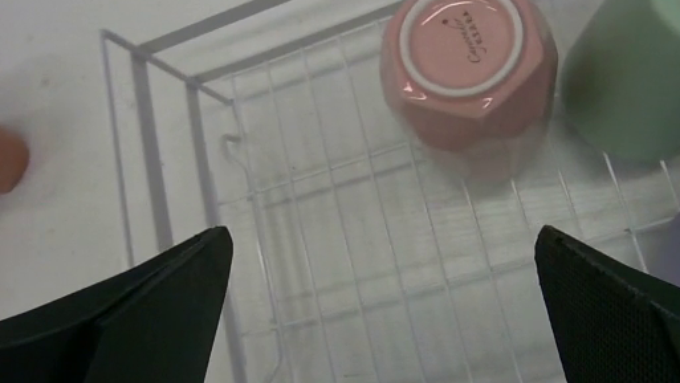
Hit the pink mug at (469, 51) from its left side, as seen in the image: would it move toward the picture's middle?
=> no
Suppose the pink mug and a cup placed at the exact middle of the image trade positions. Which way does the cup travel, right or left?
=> right
